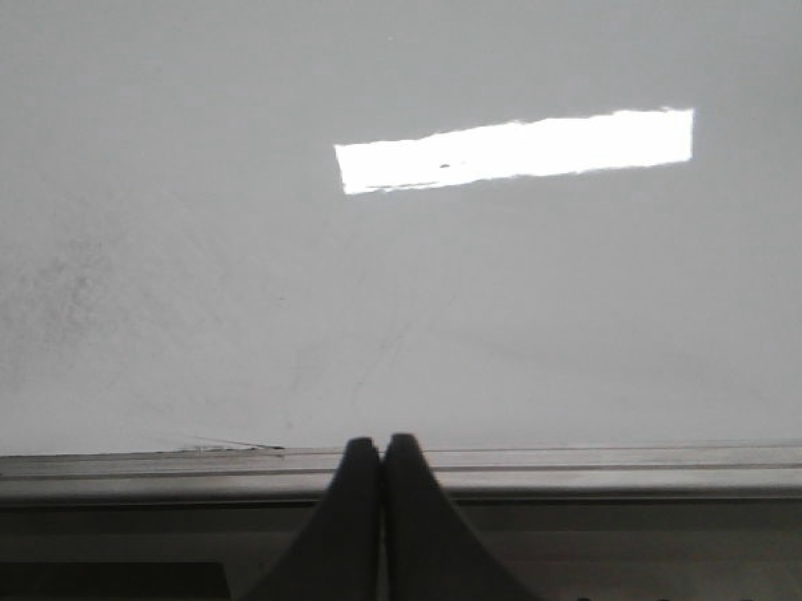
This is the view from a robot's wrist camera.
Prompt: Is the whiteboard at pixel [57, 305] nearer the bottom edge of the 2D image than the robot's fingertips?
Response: No.

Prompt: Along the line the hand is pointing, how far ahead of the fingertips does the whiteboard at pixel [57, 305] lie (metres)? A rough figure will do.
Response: About 0.21 m, forward only.

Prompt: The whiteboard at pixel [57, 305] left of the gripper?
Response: Yes

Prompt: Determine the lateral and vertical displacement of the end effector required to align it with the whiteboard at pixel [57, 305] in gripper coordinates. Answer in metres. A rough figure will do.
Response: It's 0.16 m to the left and 0.04 m down.

